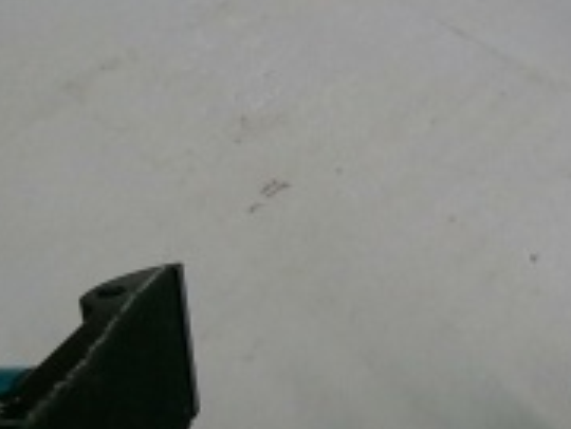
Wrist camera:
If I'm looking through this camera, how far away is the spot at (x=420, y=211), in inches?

8.0 in.

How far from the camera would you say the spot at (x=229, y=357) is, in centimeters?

17.9 cm.

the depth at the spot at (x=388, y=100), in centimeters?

23.8 cm.

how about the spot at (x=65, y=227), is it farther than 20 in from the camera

No.

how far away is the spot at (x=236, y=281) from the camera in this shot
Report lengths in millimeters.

196 mm.

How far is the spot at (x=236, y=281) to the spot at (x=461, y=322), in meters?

0.064 m.

